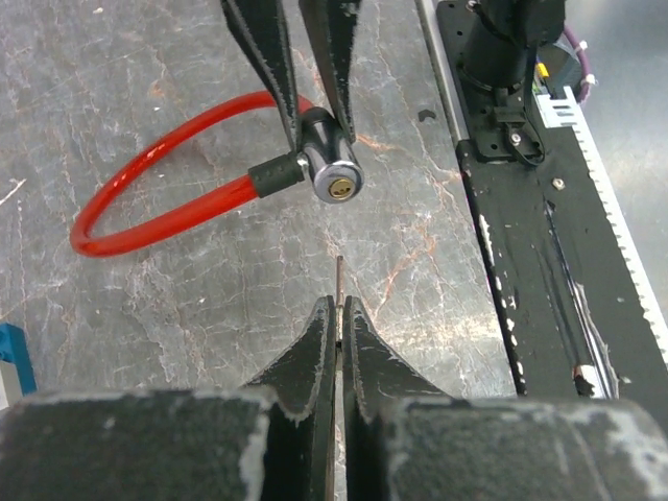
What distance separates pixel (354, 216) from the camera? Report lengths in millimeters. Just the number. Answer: 375
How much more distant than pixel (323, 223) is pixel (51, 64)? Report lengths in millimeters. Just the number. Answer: 57
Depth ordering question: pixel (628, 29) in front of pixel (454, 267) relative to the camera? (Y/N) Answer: N
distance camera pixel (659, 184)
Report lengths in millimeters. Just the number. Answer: 397
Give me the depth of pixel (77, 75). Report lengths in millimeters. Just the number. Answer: 423
